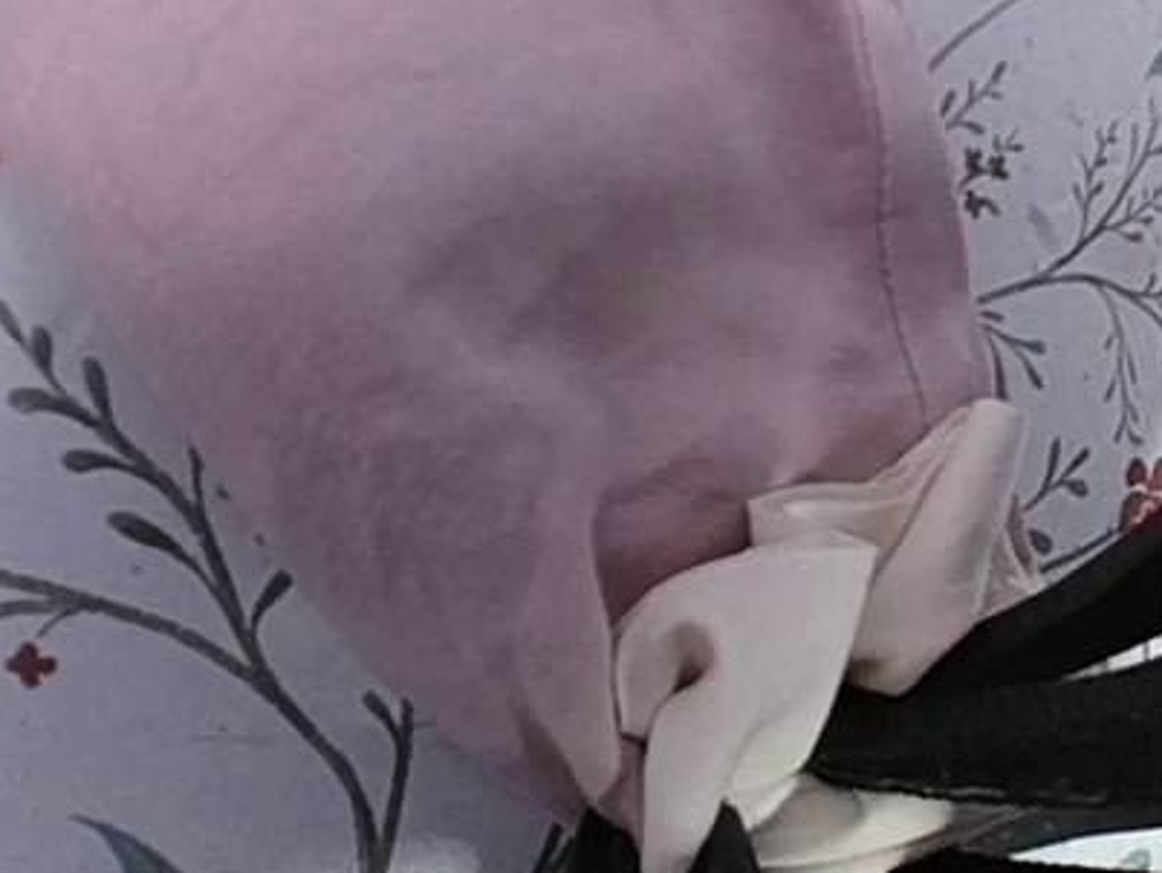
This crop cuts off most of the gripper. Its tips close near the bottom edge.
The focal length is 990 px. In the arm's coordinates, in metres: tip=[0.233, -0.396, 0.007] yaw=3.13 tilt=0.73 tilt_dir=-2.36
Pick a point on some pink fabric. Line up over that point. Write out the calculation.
Pink fabric: at (432, 36)
Going straight down, the gripper lands at: (631, 825)
Offset right in the image ≈ -0.025 m
Offset up in the image ≈ 0.080 m
Image right, in the arm's axes = (cos(yaw), sin(yaw)) = (cos(3.13), sin(3.13)) = (-1.000, 0.012)
Image up, in the arm's axes = (-sin(yaw), cos(yaw)) = (-0.012, -1.000)
Move = offset right × image right + offset up × image up = -0.025 × (-1.000, 0.012) + 0.080 × (-0.012, -1.000) = (0.024, -0.080) m
New position = tip + move = (0.233, -0.396) + (0.024, -0.080) = (0.257, -0.476) m
Length of the move = √(0.024² + (-0.080)²) = 0.084 m
Lined up already (within 0.02 m)? 0.084 ≥ 0.02, so no
